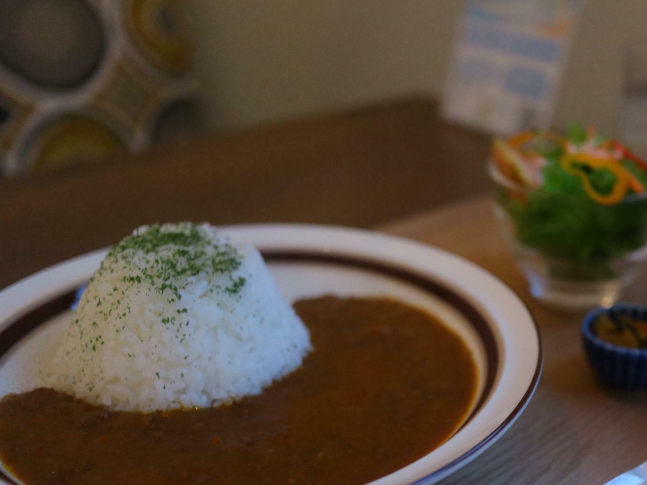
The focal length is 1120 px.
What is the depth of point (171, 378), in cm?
43.6
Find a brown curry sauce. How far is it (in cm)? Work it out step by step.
Position in the image: (259, 436)
Opposite edges: (18, 478), (474, 376)
Size in the image = √((474 − 18)² + (478 − 376)²) = 467 px
Actual size ≈ 17.4 cm
Depth = focal length × actual size / size in the image = 1120 × 17.4 / 467 = 41.7 cm
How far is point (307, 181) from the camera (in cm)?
69.4
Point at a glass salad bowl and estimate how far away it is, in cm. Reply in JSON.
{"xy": [580, 213], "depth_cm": 51.0}
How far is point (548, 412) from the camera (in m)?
0.46
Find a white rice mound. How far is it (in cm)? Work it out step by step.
Position in the image: (178, 325)
Opposite edges: (57, 349), (289, 306)
Size in the image = √((289 − 57)² + (349 − 306)²) = 236 px
Actual size ≈ 9.5 cm
Depth = focal length × actual size / size in the image = 1120 × 9.5 / 236 = 45.1 cm
